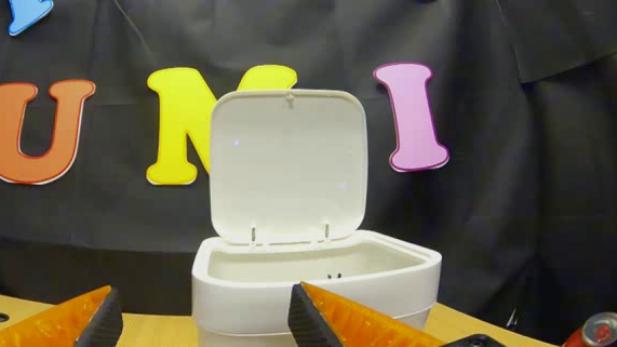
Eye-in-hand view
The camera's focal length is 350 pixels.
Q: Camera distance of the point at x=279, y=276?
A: 14.7 inches
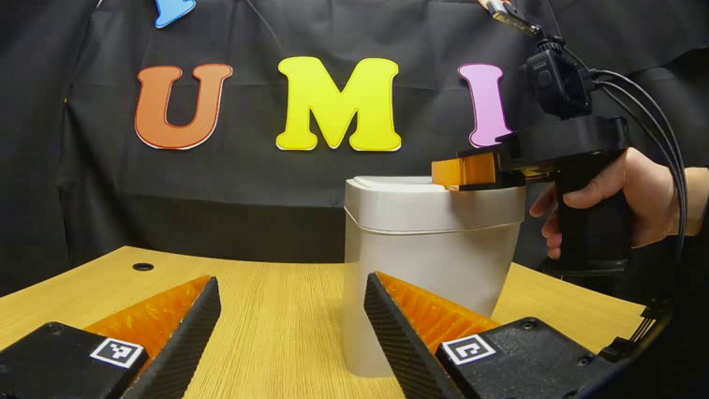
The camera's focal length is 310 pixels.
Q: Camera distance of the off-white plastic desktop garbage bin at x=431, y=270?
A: 10.9 inches
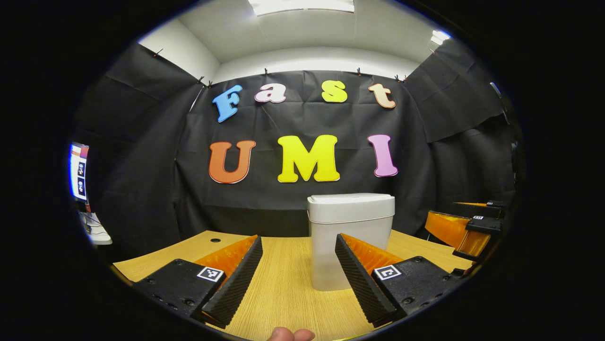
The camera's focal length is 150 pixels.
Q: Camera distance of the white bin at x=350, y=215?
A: 9.9 inches
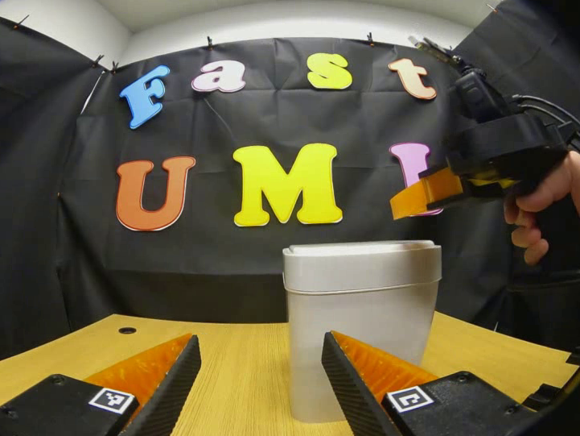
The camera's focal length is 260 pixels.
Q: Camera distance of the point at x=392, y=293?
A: 9.6 inches
